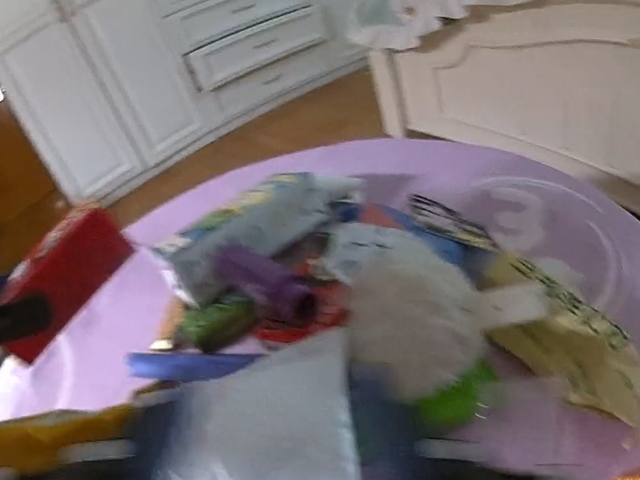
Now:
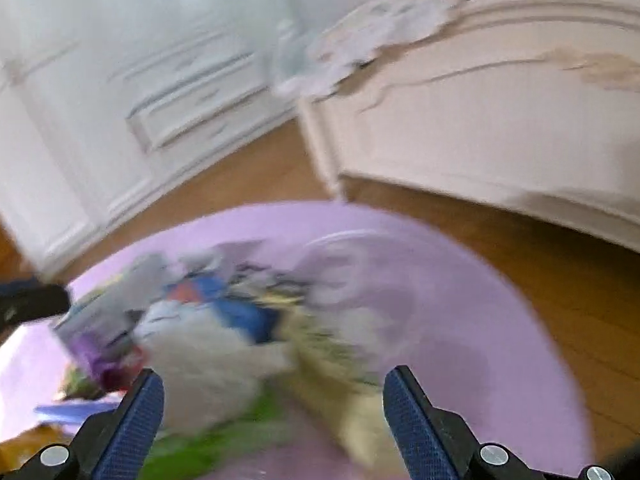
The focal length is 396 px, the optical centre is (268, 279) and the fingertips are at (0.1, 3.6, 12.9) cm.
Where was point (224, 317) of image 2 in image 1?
[438, 250]
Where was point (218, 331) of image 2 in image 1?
[445, 266]
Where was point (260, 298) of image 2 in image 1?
[457, 234]
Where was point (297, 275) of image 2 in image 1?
[467, 216]
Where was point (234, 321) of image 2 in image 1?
[448, 257]
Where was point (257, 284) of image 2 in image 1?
[440, 219]
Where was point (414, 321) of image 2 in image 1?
[610, 277]
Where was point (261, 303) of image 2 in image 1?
[461, 240]
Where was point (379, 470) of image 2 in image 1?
out of view
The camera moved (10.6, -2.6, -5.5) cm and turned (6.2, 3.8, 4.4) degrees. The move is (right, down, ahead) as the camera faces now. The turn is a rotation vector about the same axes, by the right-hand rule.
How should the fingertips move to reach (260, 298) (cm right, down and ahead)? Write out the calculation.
In image 1: (457, 234)
Lens distortion: too large to triangulate
Estimated depth ≈ 29.6 cm
Right of the camera = (x - centre x) * depth / focal length = (260 - 268) * 29.6 / 396 = -0.6 cm
Down from the camera = (y - centre y) * depth / focal length = (298 - 279) * 29.6 / 396 = 1.4 cm
From the fingertips = (right, down, depth) - fingertips = (-0.6, 1.4, 29.6) - (0.1, 3.6, 12.9) = (-0.7, -2.2, 16.7) cm
Between the fingers? no
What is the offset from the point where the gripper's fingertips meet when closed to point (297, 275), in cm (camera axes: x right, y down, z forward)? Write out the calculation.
In image 1: (467, 216)
Lens distortion: too large to triangulate
Estimated depth ≈ 33.7 cm
Right of the camera = (x - centre x) * depth / focal length = (297 - 268) * 33.7 / 396 = 2.5 cm
Down from the camera = (y - centre y) * depth / focal length = (275 - 279) * 33.7 / 396 = -0.3 cm
From the fingertips = (right, down, depth) - fingertips = (2.5, -0.3, 33.7) - (0.1, 3.6, 12.9) = (2.4, -3.9, 20.8) cm
Between the fingers? no
